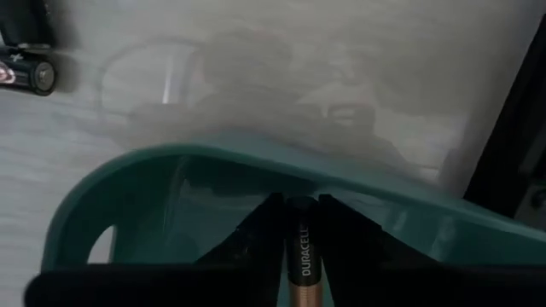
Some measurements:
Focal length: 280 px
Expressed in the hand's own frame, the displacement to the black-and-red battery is 9 cm left, 5 cm up and 0 cm back.
